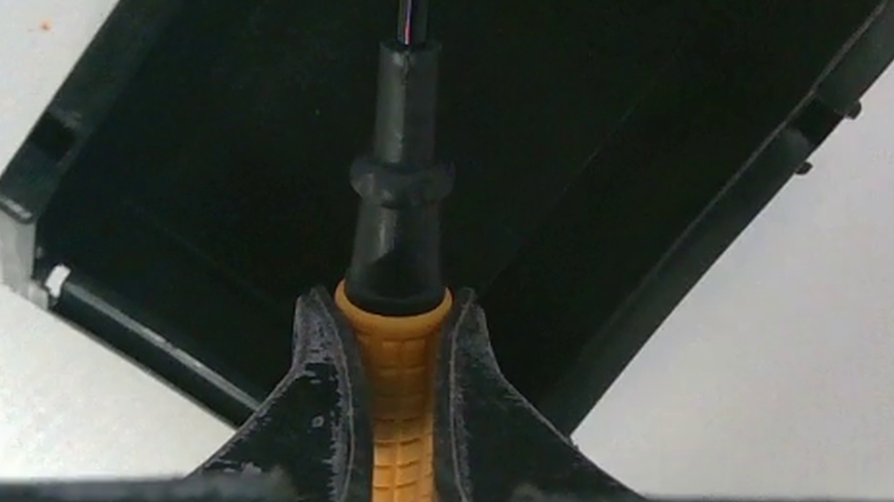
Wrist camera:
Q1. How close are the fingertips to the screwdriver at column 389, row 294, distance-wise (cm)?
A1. About 2.9 cm from the screwdriver at column 389, row 294.

